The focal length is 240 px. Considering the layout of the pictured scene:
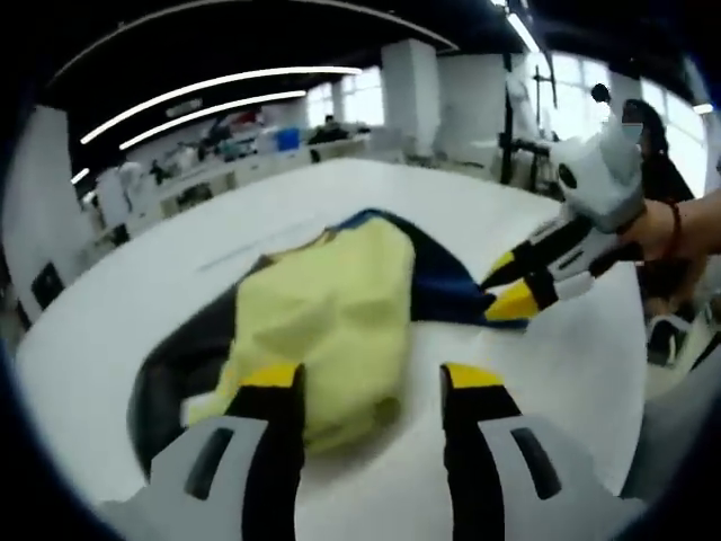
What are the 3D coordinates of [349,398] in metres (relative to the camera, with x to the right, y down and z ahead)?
(-0.012, 0.081, 0.129)

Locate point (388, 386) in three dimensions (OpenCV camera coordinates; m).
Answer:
(0.012, 0.077, 0.138)

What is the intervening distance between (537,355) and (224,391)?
265 millimetres

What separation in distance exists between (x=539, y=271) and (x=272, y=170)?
92.15 inches

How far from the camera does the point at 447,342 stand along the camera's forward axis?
19.1cm

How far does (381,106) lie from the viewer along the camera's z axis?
4.240 metres

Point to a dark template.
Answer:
(169, 372)

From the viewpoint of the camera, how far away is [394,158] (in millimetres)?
2482

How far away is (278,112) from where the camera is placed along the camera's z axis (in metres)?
4.911

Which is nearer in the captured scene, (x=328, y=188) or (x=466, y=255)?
(x=466, y=255)

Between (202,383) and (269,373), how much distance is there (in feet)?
0.432

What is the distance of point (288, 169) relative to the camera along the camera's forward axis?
2.147m

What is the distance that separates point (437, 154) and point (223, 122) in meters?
5.016

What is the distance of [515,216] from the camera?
0.402 m

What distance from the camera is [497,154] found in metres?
1.643

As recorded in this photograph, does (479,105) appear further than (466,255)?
Yes

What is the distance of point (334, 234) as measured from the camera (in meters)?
0.363

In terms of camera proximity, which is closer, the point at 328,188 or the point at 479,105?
the point at 328,188
